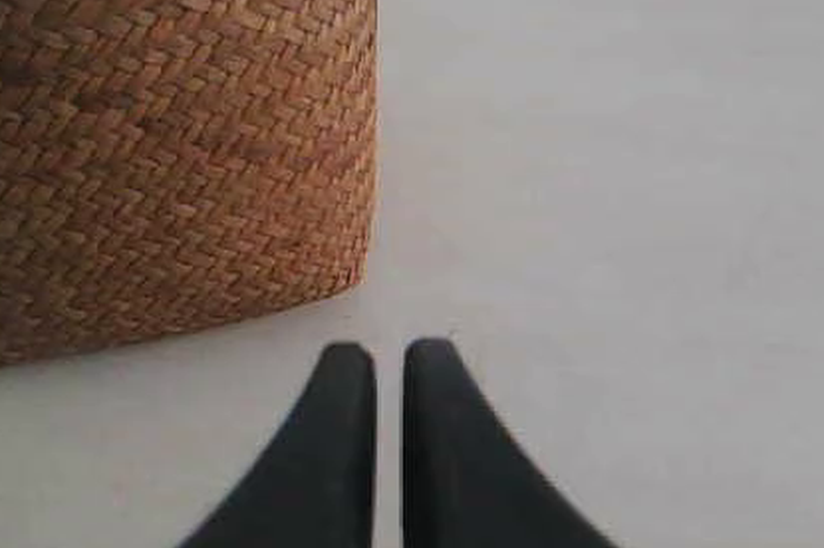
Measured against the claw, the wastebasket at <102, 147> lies left.
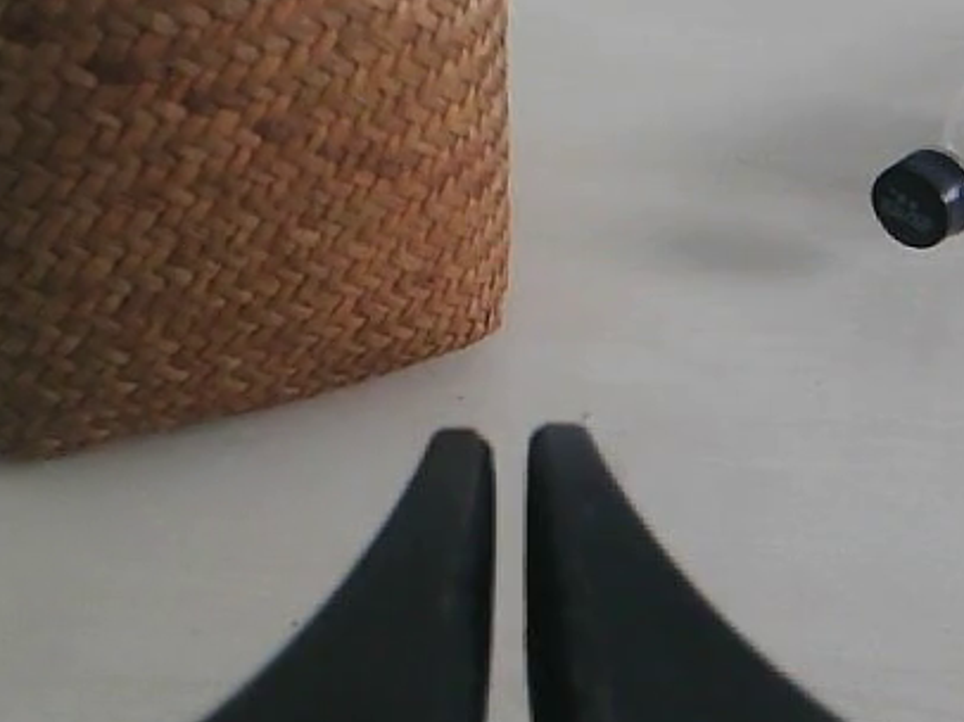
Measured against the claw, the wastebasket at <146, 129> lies left.
